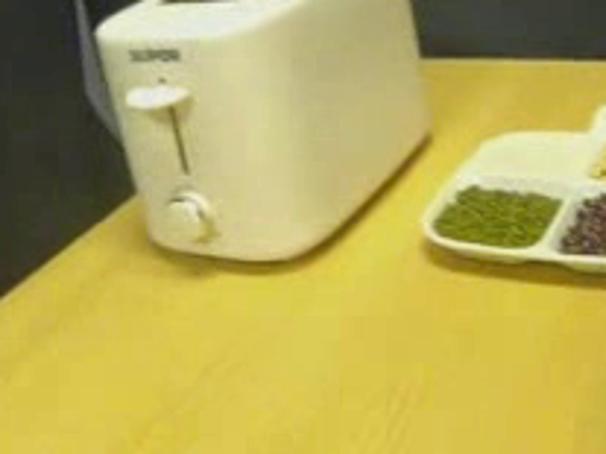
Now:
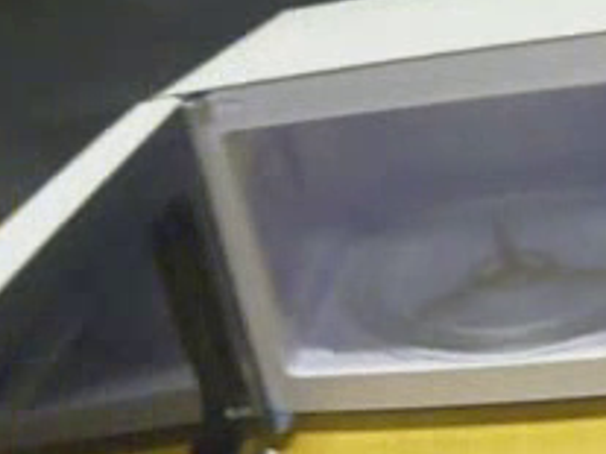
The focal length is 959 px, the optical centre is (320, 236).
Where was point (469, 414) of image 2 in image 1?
out of view
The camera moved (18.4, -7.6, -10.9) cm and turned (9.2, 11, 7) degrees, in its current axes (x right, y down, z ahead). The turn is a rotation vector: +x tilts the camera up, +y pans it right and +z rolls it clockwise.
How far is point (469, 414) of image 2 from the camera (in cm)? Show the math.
Match in image 1: out of view, so can't triangulate
Depth ≈ 53.8 cm
